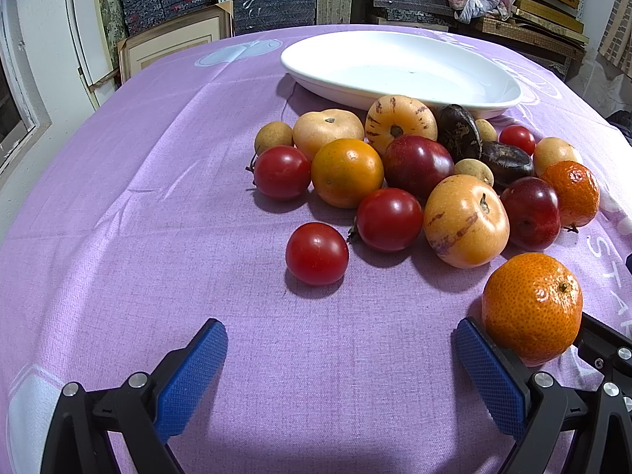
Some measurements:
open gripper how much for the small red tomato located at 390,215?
31 millimetres
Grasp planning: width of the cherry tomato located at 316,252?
26 millimetres
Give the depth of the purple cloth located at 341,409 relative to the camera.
96 millimetres
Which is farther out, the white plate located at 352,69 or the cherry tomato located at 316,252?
the white plate
